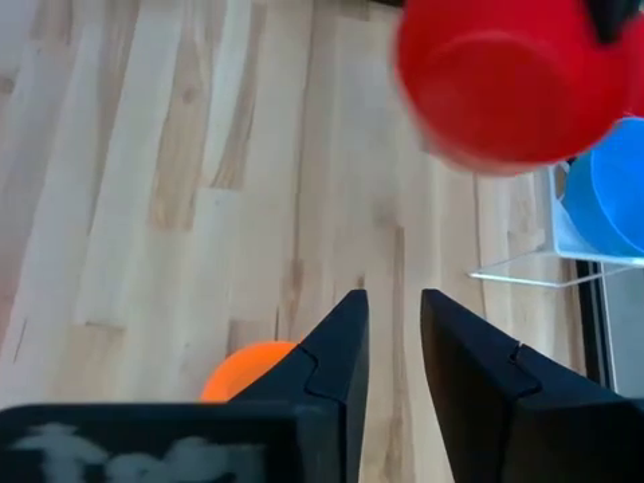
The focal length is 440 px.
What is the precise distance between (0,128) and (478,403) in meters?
0.499

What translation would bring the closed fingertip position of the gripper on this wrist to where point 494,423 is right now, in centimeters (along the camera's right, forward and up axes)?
(0.5, -4.5, -0.9)

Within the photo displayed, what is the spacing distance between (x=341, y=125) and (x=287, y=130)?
63 mm

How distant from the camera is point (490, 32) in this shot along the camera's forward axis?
24.6cm

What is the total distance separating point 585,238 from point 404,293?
0.612 feet

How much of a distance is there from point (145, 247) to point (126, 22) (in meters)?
0.249

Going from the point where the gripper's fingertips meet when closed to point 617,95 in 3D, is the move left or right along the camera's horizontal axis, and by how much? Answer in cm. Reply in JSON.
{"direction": "right", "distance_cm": 12.7}

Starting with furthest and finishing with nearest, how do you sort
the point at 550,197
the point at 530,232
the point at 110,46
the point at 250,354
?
the point at 530,232 → the point at 110,46 → the point at 250,354 → the point at 550,197

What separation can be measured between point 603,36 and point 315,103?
33.2 cm

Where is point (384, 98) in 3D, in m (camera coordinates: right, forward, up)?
(0.076, 0.521, 0.172)

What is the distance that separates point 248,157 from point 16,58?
0.237m

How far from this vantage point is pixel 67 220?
418mm

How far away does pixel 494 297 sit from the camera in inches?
18.98

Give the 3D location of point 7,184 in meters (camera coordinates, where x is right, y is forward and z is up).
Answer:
(-0.281, 0.416, 0.051)

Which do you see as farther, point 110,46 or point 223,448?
point 110,46

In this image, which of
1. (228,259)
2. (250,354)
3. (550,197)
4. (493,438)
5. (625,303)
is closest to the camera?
(493,438)

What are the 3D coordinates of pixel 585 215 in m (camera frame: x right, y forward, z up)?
(0.210, 0.329, 0.021)

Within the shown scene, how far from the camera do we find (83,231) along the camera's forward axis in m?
0.419

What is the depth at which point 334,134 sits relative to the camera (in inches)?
19.49

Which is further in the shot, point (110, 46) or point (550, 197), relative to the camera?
point (110, 46)

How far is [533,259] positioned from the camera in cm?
50.4

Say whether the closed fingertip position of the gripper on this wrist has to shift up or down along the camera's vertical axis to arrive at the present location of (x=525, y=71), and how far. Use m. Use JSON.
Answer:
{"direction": "up", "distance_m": 0.116}

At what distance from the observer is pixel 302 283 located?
0.445 meters

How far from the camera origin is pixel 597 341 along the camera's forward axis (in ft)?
1.567

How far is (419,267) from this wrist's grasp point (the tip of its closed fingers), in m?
0.376

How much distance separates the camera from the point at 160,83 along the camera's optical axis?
0.470 metres

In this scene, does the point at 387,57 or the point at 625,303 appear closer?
the point at 387,57
